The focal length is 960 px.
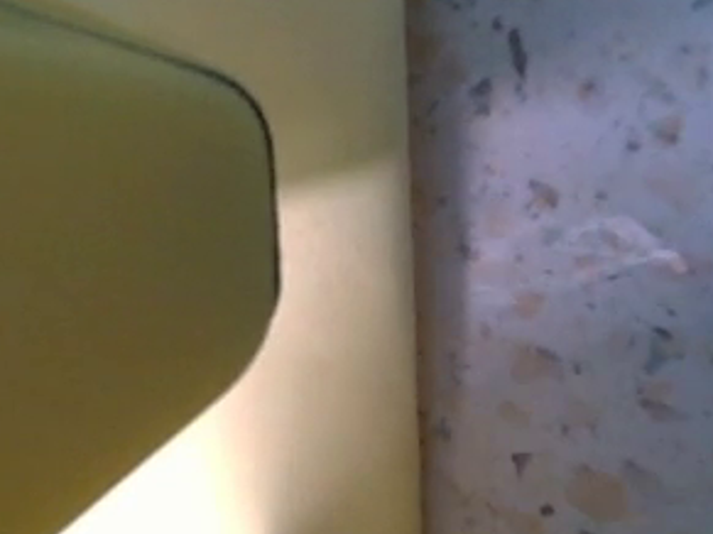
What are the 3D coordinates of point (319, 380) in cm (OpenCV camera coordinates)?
(-0.3, 1.0, 8.0)

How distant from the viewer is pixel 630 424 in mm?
69

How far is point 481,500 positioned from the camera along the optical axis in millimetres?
77

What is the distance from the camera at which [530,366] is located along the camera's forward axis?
0.07 meters

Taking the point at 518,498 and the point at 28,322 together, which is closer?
the point at 28,322

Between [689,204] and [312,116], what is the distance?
0.092 ft

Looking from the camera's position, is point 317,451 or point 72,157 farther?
point 317,451

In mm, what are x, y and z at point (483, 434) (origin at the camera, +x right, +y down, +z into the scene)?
(10, 13, 76)

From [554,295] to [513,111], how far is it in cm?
1.3

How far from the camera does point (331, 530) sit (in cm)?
8.4

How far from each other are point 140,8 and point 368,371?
0.119 feet

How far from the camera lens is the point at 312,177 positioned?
0.08 metres

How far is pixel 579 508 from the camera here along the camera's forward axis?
72 millimetres

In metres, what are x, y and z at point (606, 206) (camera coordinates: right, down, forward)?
(0.017, -0.004, 0.066)

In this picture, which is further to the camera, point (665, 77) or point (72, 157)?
point (665, 77)

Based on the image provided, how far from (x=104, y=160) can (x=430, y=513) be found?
0.165ft

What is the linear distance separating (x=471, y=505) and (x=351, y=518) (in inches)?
0.43

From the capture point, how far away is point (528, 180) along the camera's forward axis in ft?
0.23

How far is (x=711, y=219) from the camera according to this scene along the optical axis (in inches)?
2.47

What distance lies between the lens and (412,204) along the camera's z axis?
75 mm

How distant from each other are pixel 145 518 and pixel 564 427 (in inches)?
1.87
